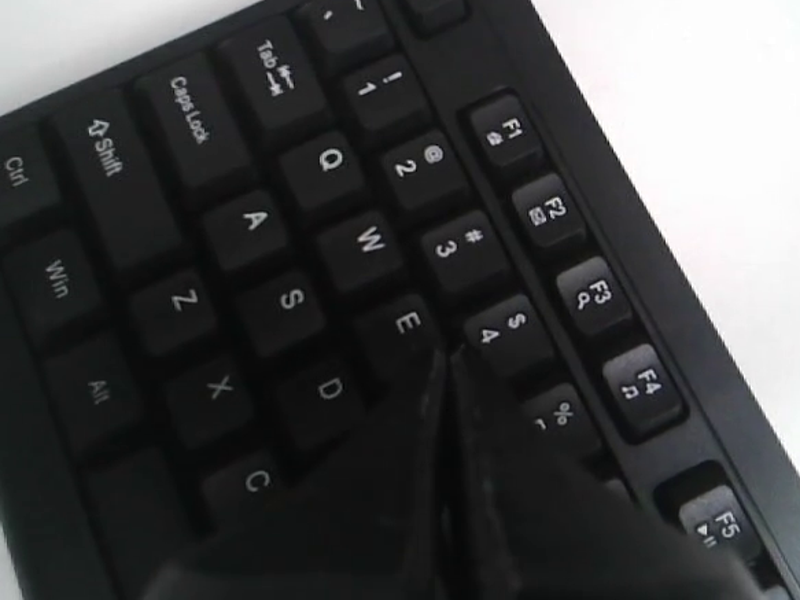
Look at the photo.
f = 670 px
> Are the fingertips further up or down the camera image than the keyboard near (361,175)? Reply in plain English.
The fingertips are further down in the camera image.
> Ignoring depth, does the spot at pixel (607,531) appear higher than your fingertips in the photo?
No.
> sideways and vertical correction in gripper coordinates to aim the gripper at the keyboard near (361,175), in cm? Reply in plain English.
The in-plane displacement from the gripper axis to the keyboard near (361,175) amounts to 1.7 centimetres left and 3.8 centimetres up.
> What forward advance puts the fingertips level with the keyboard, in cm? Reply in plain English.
The forward distance from the fingertips along the approach axis to the keyboard is 3.5 centimetres.
